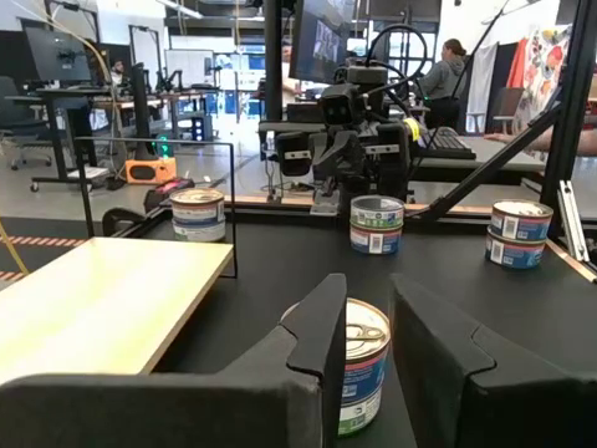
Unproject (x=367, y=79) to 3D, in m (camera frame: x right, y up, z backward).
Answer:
(0.101, 0.210, -0.580)

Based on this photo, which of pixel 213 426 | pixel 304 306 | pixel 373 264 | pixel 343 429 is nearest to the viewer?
pixel 213 426

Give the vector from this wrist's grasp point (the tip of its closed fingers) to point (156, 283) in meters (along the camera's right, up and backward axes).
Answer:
(-0.168, -0.043, -0.330)

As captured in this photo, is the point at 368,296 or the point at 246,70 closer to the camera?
the point at 368,296

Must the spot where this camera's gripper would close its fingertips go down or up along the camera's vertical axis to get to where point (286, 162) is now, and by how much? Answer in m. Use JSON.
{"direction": "up", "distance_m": 0.111}

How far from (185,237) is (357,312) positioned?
16.32 inches

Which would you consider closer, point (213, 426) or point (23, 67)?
point (213, 426)

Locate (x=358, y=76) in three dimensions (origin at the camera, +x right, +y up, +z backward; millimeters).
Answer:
(88, 213, -579)

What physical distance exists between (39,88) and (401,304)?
4.511m

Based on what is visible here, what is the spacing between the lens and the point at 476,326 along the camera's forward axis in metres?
0.072

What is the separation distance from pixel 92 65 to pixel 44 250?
225.8cm

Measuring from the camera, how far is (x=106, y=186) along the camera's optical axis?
3997mm

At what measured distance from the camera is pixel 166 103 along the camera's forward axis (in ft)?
15.500

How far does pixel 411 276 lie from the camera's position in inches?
21.92

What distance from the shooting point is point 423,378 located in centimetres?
7.4

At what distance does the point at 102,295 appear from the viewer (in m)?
0.412

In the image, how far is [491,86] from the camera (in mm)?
4545

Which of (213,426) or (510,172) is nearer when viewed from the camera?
(213,426)

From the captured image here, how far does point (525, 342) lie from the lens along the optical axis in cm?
40.3

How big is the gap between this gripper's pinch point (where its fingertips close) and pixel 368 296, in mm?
407

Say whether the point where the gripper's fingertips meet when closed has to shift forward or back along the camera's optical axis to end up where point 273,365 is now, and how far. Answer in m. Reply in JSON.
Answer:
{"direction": "back", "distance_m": 0.047}

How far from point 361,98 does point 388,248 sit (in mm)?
232

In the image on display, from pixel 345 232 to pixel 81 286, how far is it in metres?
0.431

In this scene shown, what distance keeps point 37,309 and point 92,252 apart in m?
0.136

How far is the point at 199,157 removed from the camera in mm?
4595

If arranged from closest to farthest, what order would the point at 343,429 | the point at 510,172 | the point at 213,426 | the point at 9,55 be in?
the point at 213,426
the point at 343,429
the point at 510,172
the point at 9,55

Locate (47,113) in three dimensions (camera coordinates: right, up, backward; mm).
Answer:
(-2294, 1012, -3859)
